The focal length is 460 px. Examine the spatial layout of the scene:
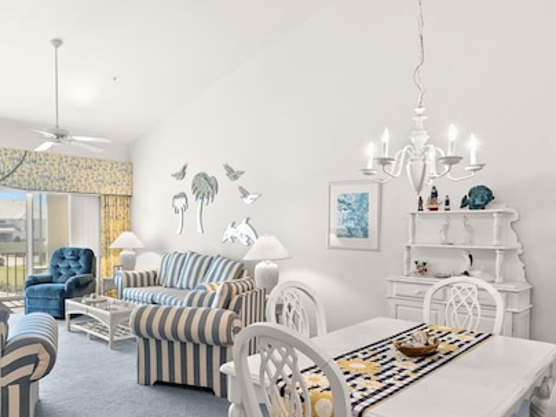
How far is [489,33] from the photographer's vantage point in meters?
4.06

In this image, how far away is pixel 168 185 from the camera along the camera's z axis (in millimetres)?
6850

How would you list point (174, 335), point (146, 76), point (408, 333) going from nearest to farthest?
point (408, 333) < point (174, 335) < point (146, 76)

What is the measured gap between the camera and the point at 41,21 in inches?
162

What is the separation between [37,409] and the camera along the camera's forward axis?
2988 millimetres

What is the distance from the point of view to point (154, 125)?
705 cm

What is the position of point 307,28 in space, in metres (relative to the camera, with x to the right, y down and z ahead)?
(0.31, -1.97, 5.18)

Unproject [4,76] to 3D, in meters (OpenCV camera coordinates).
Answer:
(-2.98, -1.44, 4.88)

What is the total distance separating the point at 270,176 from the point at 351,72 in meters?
1.49

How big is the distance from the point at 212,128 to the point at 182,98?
0.66 meters

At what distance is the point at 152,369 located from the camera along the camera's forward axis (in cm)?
352

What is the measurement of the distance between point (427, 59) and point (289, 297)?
2830mm

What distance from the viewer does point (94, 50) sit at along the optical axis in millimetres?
4729

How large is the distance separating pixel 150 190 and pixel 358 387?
602cm

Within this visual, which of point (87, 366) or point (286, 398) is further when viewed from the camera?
point (87, 366)

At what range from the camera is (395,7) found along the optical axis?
4557mm

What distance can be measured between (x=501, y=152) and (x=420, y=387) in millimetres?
2863

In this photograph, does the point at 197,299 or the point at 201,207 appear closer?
the point at 197,299

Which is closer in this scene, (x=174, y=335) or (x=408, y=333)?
(x=408, y=333)

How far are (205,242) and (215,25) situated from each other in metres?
2.80

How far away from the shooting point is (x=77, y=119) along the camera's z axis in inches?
247

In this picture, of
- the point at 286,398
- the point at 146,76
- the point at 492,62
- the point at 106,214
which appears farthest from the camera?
the point at 106,214

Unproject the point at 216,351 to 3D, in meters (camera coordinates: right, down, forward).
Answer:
(-0.47, 1.08, 3.38)
